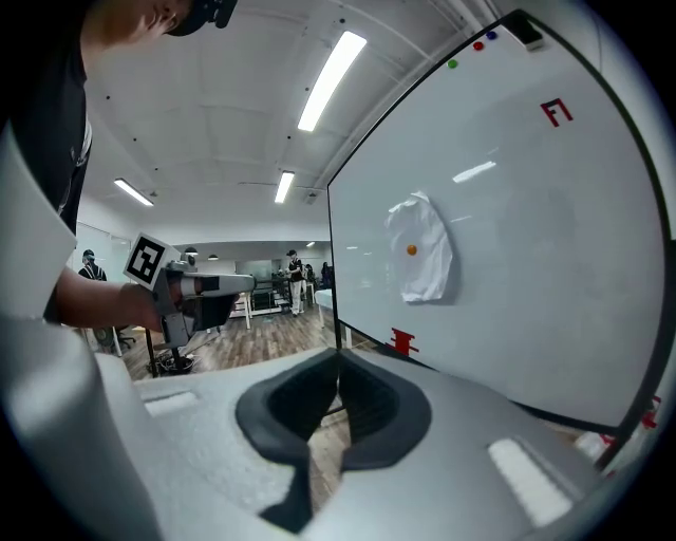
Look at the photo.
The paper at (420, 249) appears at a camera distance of 42 cm.
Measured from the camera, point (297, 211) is 464 cm away.
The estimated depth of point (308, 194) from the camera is 432 cm.
